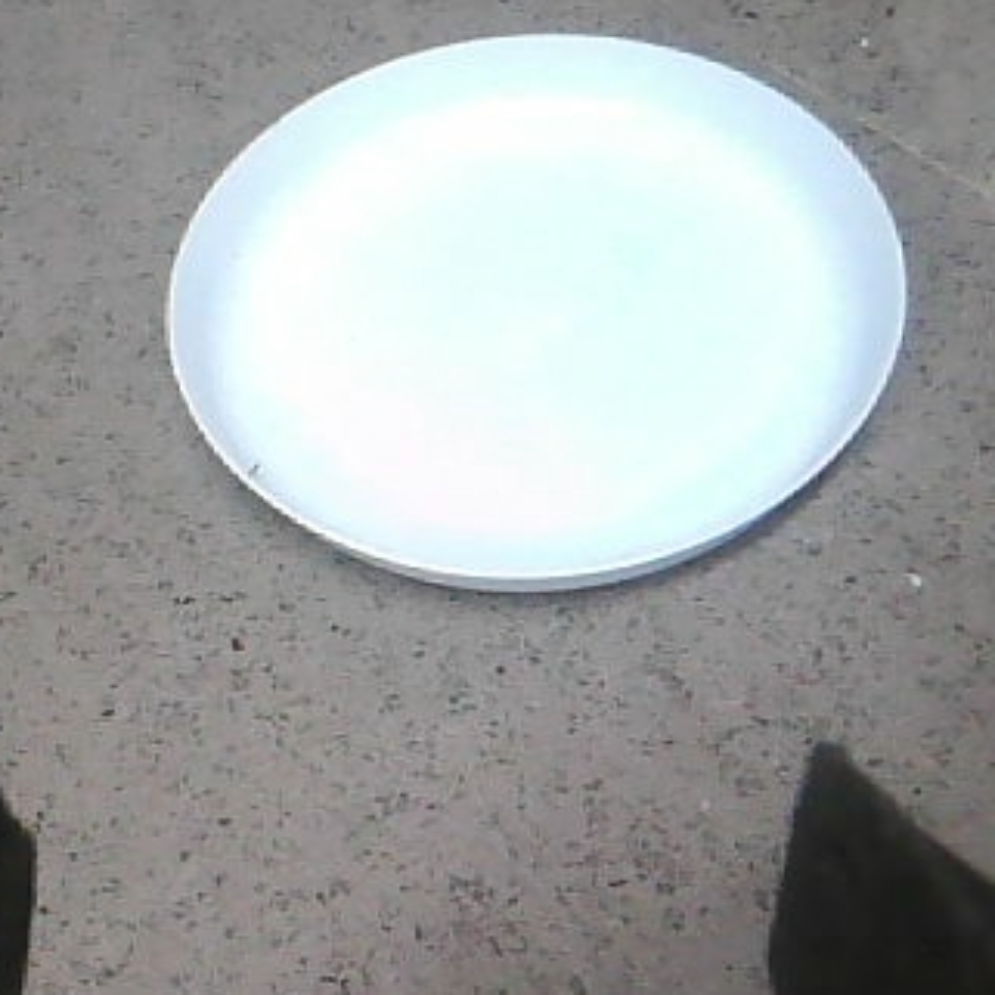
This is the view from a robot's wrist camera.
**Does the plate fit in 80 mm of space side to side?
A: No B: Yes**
A

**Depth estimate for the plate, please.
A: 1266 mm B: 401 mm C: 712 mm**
B

